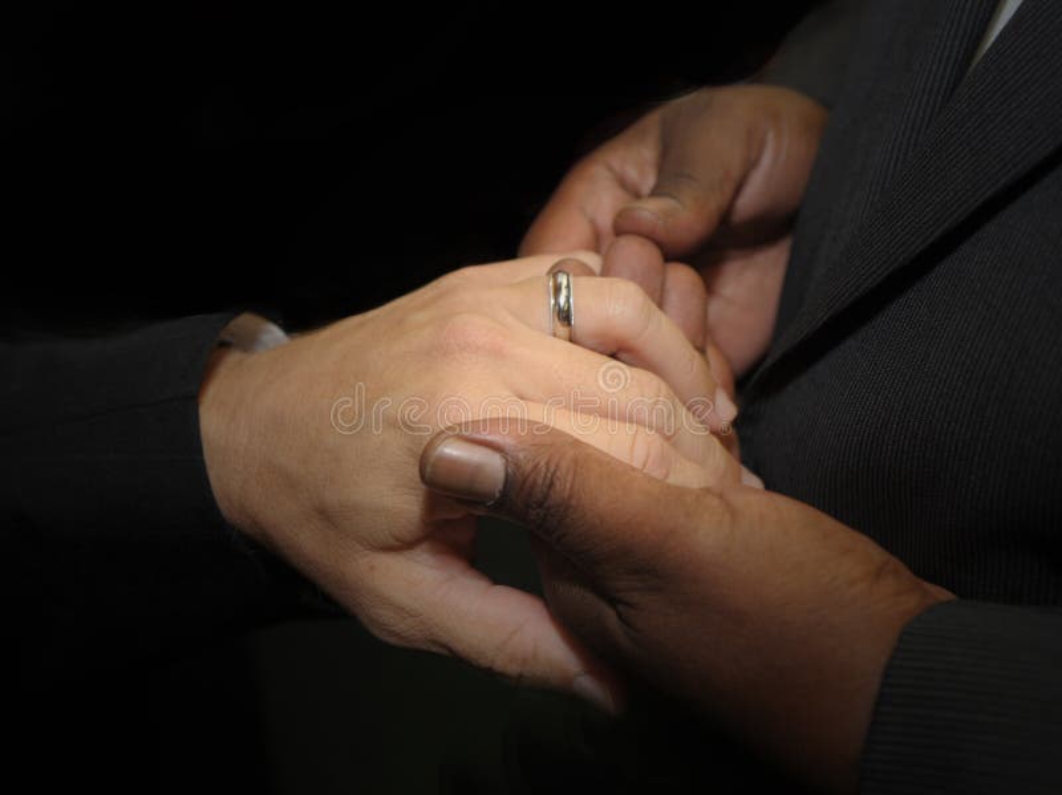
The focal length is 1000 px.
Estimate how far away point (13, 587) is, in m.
0.302
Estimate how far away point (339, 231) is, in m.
0.309
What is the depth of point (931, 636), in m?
0.217
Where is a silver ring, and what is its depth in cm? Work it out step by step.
Location: (560, 304)
Opposite edges: (559, 271), (566, 341)
Size in the image = √((566 − 559)² + (341 − 271)²) = 70 px
Actual size ≈ 2.0 cm
Depth = focal length × actual size ÷ size in the image = 1000 × 2.0 ÷ 70 = 28.6 cm
